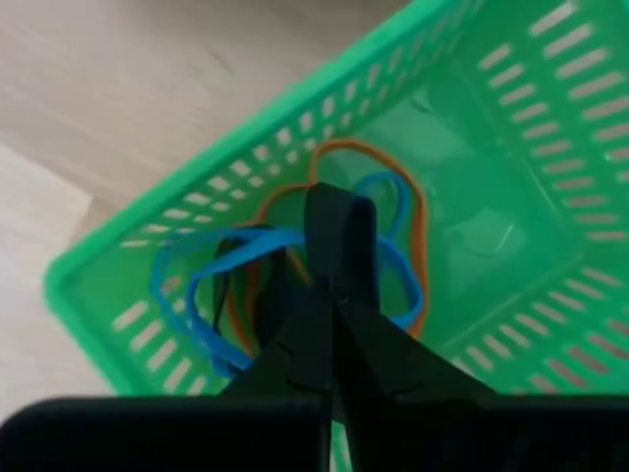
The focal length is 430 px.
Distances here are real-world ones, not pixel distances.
The distance of the spot at (x=363, y=57) from the spot at (x=523, y=196) is about 9.5 centimetres.
The actual distance between the spot at (x=478, y=188) and the spot at (x=438, y=36) is close to 6.1 centimetres.
Along the optical axis, the spot at (x=438, y=36) is offset behind the spot at (x=363, y=57) by 2.1 centimetres.
The distance between the lens and the spot at (x=478, y=188) is 15.7 centimetres.
Looking at the spot at (x=125, y=285) and the spot at (x=22, y=355), the camera sits closer to the spot at (x=125, y=285).
The actual distance between the spot at (x=146, y=159) and the spot at (x=125, y=285) is close to 5.5 centimetres.
Along the camera's viewing axis, the spot at (x=146, y=159) is 15.0 centimetres out.
Looking through the camera, the spot at (x=523, y=196) is about 15.8 centimetres away.
